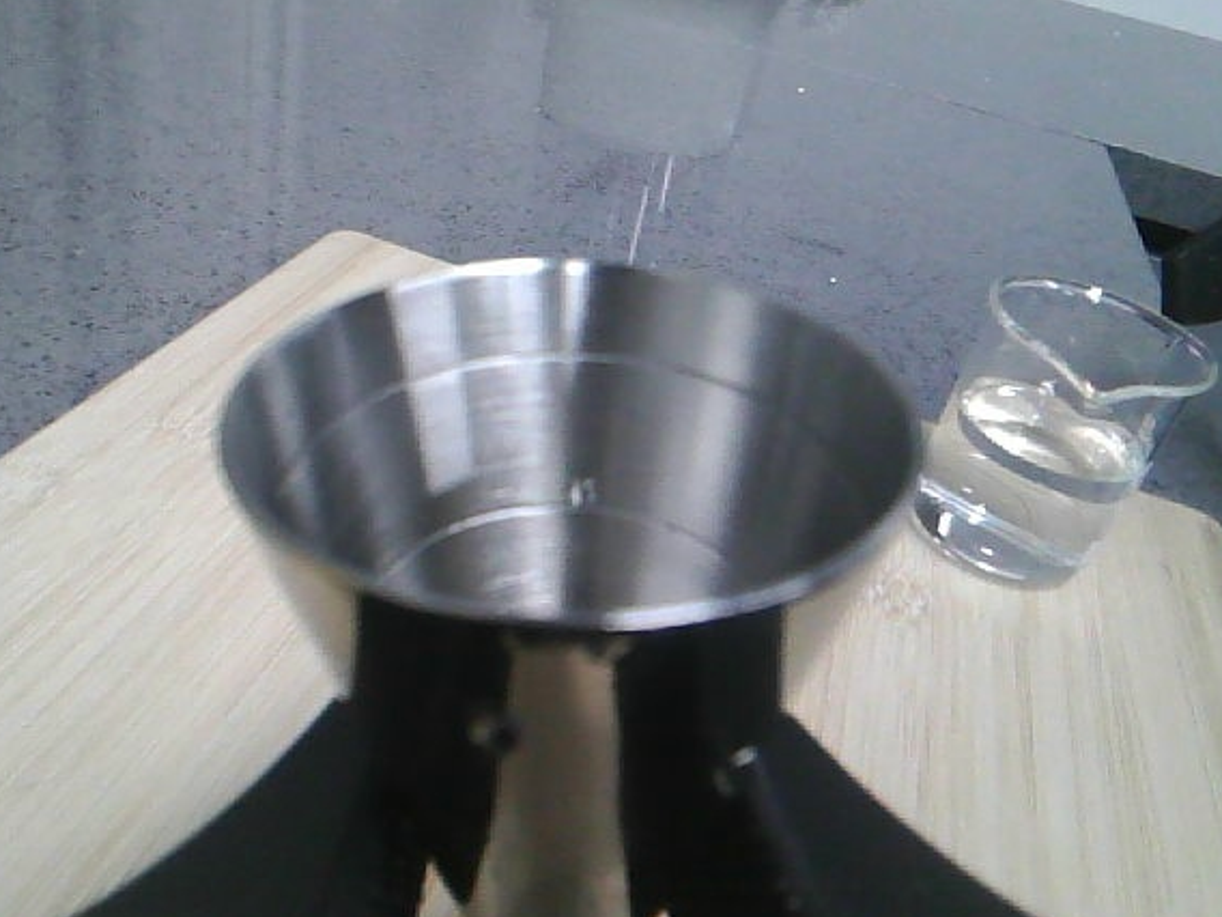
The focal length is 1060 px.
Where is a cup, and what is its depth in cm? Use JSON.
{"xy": [1074, 386], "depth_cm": 24.7}
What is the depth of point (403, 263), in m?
0.34
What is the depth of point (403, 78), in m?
0.55
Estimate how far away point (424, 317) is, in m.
0.11
